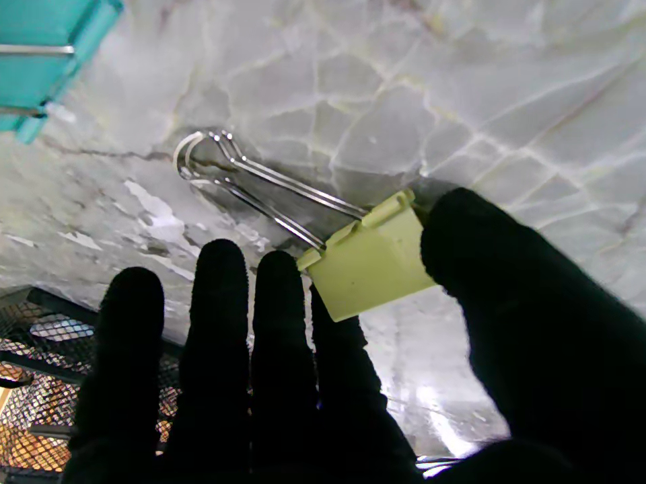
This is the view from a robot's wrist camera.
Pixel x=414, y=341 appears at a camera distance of 21.3 cm.
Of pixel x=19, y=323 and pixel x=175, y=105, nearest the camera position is pixel x=175, y=105.
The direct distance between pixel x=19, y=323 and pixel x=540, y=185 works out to 24.9 cm.
